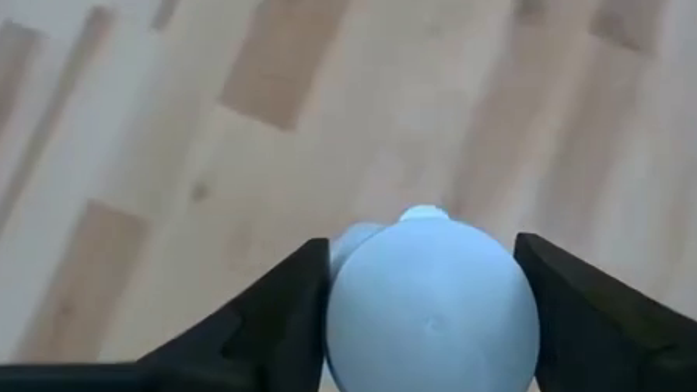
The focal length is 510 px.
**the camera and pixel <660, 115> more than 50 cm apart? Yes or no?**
no

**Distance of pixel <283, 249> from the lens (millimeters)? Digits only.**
271

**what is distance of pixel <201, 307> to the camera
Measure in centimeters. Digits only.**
27.0

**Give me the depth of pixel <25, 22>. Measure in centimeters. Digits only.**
28.4

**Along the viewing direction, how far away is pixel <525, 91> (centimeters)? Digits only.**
27.4

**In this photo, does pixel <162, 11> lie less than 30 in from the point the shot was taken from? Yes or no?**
yes

